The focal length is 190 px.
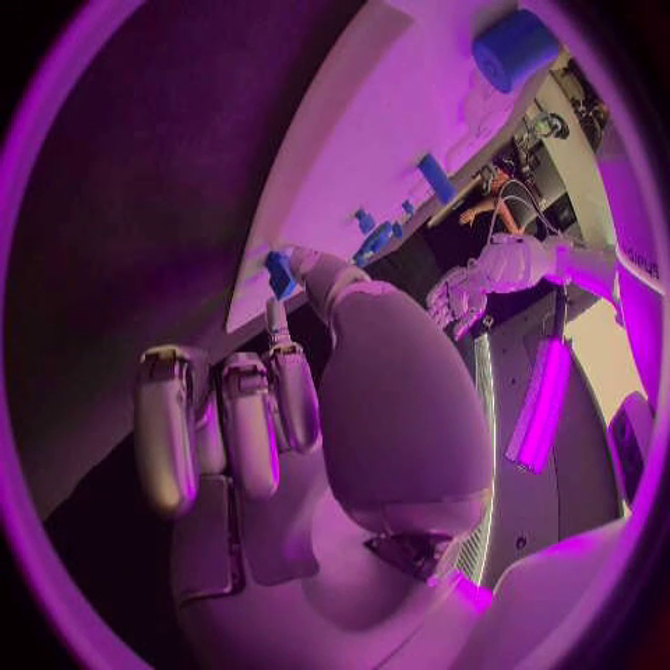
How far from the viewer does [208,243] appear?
0.083 m

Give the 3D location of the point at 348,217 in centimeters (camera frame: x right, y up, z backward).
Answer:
(1.5, 7.4, -13.7)

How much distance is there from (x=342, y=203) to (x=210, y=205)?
0.080 m

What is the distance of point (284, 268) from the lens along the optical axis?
0.116m

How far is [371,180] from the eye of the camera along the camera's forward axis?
0.356ft

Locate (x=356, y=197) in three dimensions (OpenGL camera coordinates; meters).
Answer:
(0.019, 0.077, -0.117)

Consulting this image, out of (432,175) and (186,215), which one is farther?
(432,175)

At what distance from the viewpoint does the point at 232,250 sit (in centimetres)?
10.2

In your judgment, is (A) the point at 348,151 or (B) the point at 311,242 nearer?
(A) the point at 348,151

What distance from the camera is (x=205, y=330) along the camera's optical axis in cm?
15.2

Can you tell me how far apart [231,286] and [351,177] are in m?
0.105

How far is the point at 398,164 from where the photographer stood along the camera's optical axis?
0.107 metres

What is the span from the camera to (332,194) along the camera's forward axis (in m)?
0.097

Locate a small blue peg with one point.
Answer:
[278,270]

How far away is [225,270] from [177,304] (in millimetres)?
37

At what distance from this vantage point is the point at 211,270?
3.94 inches

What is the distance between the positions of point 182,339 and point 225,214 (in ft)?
0.337

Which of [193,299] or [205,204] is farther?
[193,299]
